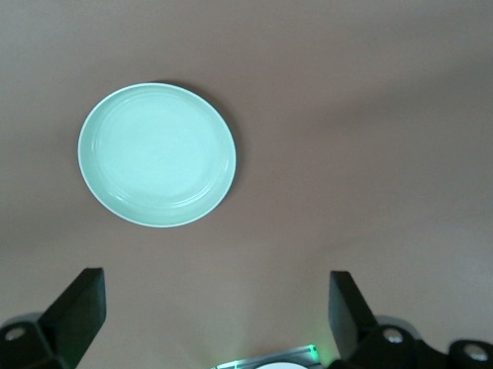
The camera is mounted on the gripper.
Operator: Is the blue plate located at (x=156, y=147) left or right of the robot hand?
Robot: left
Operator: Measured only along the gripper's pointing direction, how far away from the fingertips is the blue plate located at (x=156, y=147) in centimetres?
Robot: 33.9
Operator: How far do you have to raise or lower the gripper, in its own frame, to point straight at the blue plate located at (x=156, y=147) in centimetres? Positive means up.
Robot: 1.1
